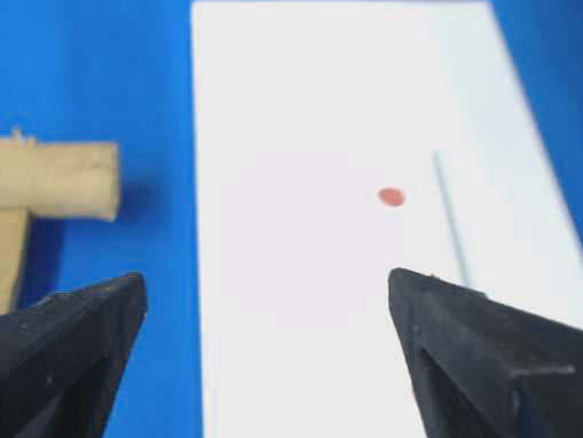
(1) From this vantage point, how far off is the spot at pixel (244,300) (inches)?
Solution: It's 15.6in away.
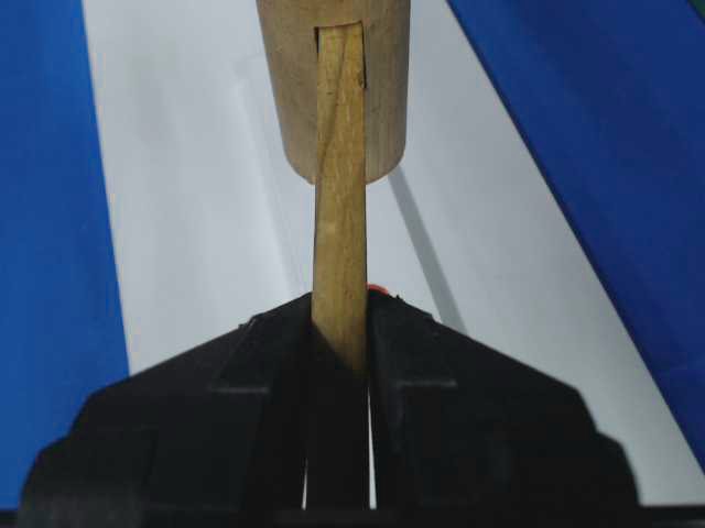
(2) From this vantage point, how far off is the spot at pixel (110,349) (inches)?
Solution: It's 13.1in away.
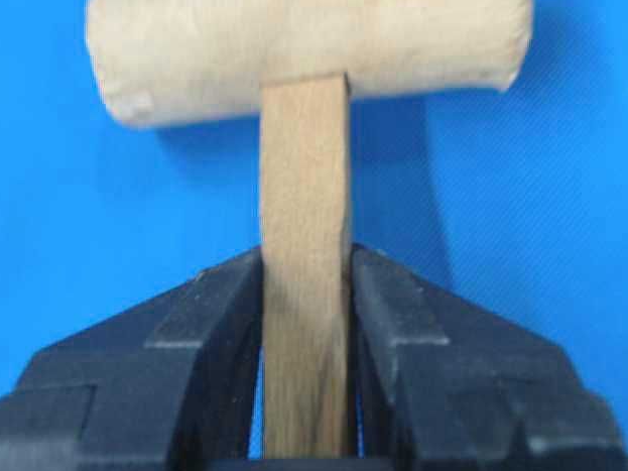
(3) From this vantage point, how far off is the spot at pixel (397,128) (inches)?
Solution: It's 7.1in away.
